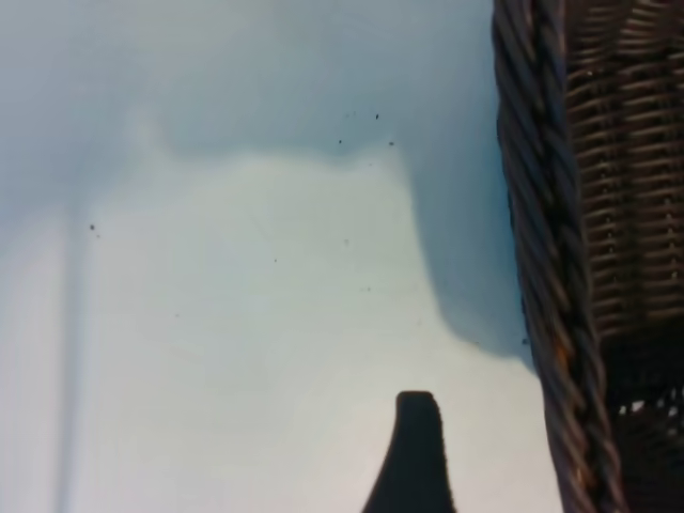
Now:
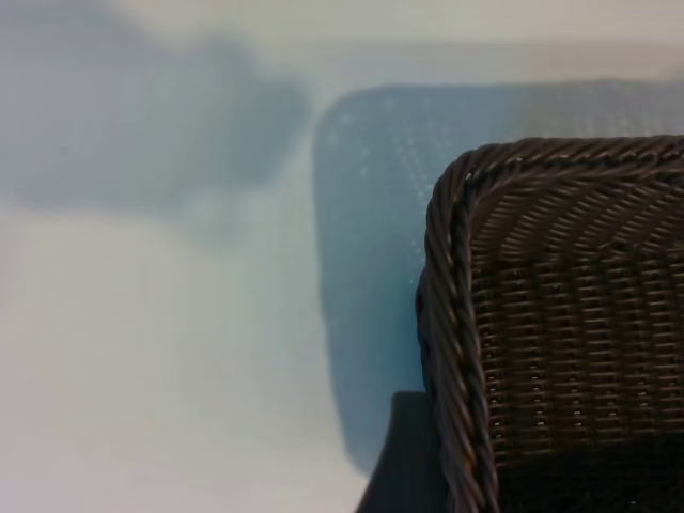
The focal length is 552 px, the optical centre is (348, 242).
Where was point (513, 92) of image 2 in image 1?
out of view
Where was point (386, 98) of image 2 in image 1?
out of view
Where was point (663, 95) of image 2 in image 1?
out of view
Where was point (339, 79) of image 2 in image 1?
out of view
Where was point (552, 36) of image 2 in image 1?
out of view
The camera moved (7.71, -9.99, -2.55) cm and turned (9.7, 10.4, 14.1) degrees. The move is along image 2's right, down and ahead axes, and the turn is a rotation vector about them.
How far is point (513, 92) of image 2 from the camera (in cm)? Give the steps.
Same point in image 1: out of view, so can't triangulate
Depth by eye ≈ 17.7 cm
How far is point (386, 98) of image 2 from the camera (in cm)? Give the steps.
Same point in image 1: out of view, so can't triangulate
Depth by eye ≈ 17.1 cm
